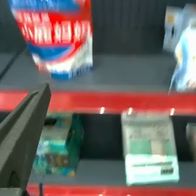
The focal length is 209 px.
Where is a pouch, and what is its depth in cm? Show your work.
Location: (53, 27)
Edges: (20, 30), (92, 30)
Apparent size = 92 − 20 = 72 px
Physical size ≈ 13.2 cm
Distance = focal length × physical size ÷ apparent size = 209 × 13.2 ÷ 72 = 38.3 cm
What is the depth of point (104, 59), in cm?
49.0
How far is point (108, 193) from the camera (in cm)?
65.2
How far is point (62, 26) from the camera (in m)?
0.371
